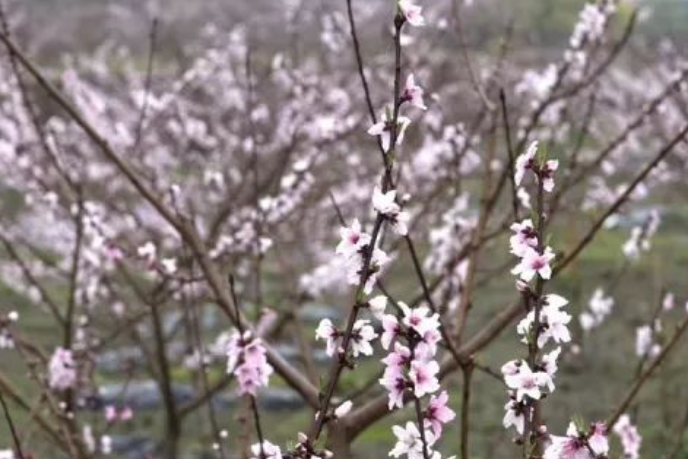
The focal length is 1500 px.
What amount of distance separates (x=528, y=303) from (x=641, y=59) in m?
23.2

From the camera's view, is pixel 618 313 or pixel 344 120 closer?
pixel 344 120

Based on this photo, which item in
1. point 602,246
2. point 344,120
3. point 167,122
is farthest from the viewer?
point 602,246

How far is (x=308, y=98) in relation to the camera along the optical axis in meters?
7.01

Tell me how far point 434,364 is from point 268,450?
37 cm

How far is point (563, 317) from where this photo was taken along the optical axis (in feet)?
7.76

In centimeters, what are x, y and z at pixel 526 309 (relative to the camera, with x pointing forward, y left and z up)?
(253, -31, -13)

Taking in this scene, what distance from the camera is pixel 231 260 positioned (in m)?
5.89

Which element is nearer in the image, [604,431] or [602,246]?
[604,431]

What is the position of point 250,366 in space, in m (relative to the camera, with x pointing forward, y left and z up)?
(2.41, 0.15, -0.22)

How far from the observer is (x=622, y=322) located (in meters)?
12.5

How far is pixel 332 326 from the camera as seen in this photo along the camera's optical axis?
7.77 feet

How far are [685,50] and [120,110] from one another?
12783 mm

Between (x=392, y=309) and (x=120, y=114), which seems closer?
(x=392, y=309)

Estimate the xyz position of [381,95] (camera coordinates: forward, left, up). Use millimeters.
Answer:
(9282, -234, 820)

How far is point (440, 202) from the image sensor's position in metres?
7.03

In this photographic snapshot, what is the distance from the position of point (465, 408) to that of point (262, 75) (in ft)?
28.7

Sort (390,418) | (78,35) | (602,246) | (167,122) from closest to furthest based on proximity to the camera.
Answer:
(390,418) < (167,122) < (602,246) < (78,35)

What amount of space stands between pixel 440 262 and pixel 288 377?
1863 millimetres

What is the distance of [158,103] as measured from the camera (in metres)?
7.66

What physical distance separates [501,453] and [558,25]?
107 feet

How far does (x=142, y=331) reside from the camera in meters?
10.4

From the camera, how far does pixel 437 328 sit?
219 cm
